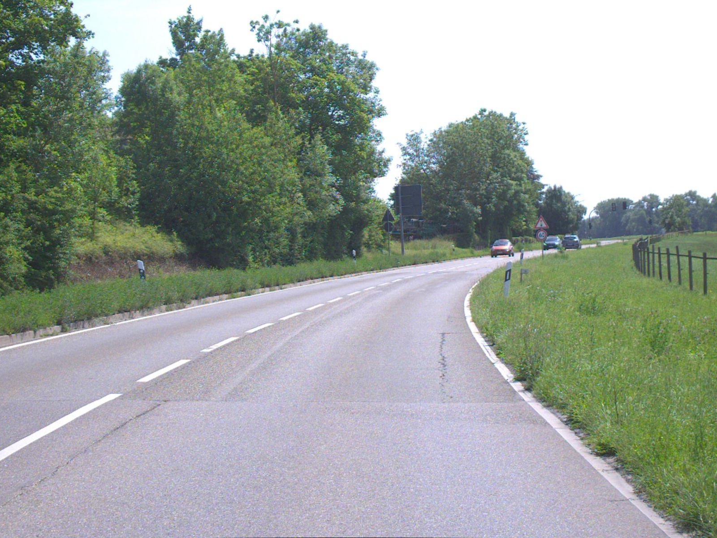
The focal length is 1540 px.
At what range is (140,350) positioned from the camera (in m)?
20.5

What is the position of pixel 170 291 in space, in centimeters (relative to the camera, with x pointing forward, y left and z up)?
(3432, 421, -51)

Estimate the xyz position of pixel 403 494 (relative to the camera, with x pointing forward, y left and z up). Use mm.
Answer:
(9168, -272, -1334)

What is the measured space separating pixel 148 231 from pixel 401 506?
46130 millimetres

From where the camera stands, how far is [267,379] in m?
16.4

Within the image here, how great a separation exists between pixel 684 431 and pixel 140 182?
47698mm

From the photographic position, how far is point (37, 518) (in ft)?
27.0

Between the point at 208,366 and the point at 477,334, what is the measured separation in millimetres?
7179

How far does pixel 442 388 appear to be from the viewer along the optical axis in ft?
51.3

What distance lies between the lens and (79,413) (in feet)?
43.1

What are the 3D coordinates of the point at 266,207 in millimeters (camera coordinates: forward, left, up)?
(63694, 3813, 2548)

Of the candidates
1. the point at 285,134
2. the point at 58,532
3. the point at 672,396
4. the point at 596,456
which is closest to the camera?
the point at 58,532

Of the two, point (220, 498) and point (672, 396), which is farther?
point (672, 396)

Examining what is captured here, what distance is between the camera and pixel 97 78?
40823 mm

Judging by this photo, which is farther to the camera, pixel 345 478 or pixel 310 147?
pixel 310 147

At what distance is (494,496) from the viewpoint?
9.05 metres

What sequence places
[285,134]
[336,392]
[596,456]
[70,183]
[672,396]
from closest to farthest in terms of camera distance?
[596,456] < [672,396] < [336,392] < [70,183] < [285,134]

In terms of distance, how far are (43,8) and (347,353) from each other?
26.4 meters

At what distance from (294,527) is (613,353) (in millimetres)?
9250

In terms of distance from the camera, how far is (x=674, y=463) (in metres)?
9.32

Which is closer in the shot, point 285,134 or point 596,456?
point 596,456

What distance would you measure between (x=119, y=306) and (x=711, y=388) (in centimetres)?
1798

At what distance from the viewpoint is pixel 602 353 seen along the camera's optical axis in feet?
55.7
